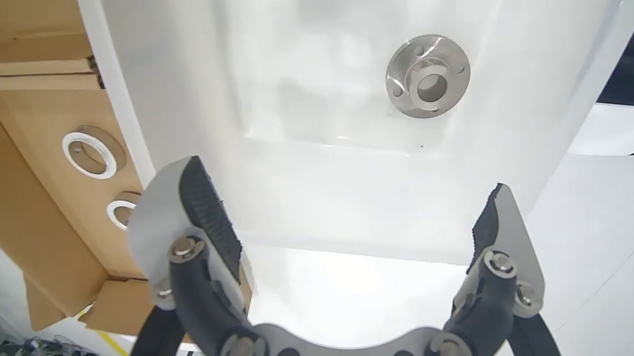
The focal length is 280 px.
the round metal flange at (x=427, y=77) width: 2 inches
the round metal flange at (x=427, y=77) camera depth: 7 inches
